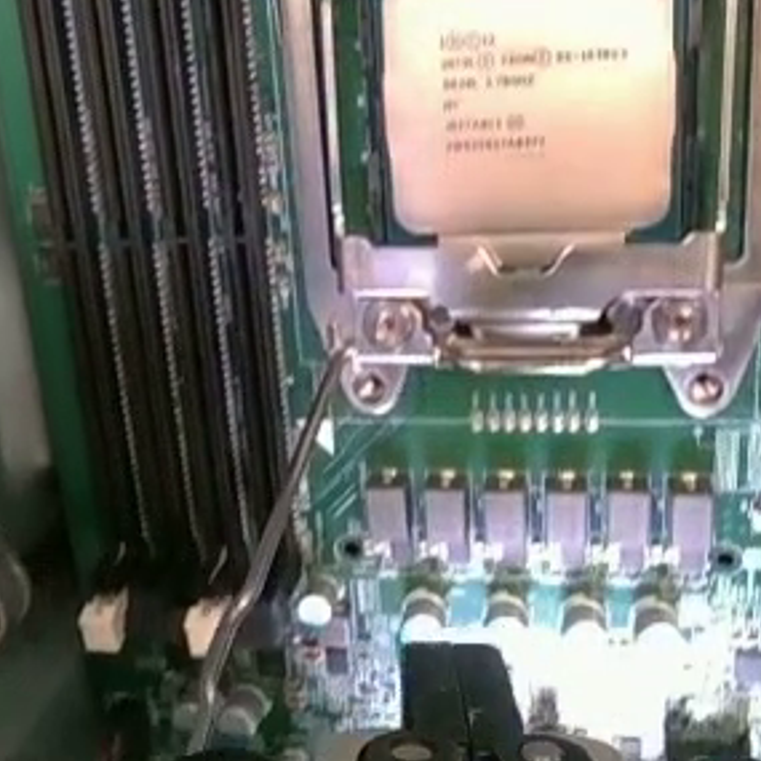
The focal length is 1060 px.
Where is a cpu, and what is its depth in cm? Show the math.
Location: (532, 94)
Endpoints: (382, 100), (676, 91)
Apparent size = sqrt((676 - 382)^2 + (100 - 91)^2) = 294 px
True size: about 4.3 cm
Distance from the camera = focal length * true size / apparent size = 1060 * 4.3 / 294 = 15.5 cm
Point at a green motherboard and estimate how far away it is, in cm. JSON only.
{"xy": [588, 535], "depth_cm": 18.1}
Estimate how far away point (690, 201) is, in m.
0.161
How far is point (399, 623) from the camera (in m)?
0.198
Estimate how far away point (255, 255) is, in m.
0.176
